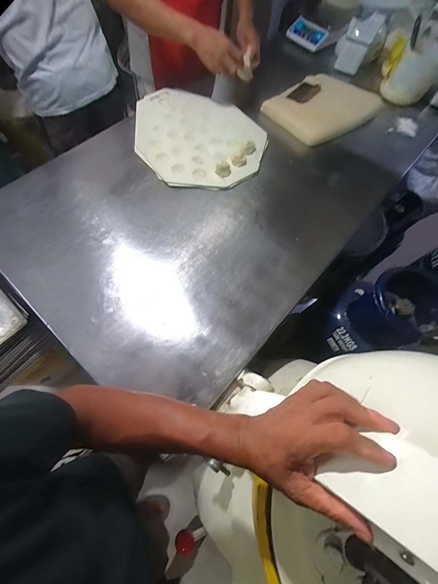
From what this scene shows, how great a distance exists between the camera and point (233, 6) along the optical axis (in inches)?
33.94

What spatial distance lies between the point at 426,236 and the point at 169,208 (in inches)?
80.61

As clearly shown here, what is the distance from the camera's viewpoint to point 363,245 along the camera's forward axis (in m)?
1.075

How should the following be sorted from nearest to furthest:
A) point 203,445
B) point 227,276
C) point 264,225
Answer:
1. point 203,445
2. point 227,276
3. point 264,225

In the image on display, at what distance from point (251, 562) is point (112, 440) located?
396 millimetres

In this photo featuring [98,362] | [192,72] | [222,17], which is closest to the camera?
[98,362]

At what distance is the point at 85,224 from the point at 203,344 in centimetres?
45.7

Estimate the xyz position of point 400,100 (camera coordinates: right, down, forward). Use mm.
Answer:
(668, -713, 987)

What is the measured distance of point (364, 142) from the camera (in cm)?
90.4

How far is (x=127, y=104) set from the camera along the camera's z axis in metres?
1.015

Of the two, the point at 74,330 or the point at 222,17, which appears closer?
the point at 74,330

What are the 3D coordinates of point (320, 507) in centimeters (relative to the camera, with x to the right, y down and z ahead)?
(9.2, 19.7, 23.4)

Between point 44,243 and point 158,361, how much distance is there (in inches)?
17.27

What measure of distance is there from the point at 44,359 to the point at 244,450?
0.928 metres

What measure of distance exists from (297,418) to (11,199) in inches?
36.51

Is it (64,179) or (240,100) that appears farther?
(240,100)

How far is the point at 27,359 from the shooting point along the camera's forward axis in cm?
74.1

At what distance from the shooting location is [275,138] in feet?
2.882

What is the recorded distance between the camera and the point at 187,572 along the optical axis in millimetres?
973

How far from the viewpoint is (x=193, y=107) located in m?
0.867

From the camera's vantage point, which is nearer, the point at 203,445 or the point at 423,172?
the point at 203,445

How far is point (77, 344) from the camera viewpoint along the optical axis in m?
0.529

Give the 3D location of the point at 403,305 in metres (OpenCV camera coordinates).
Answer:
(0.492, 0.037, 0.709)
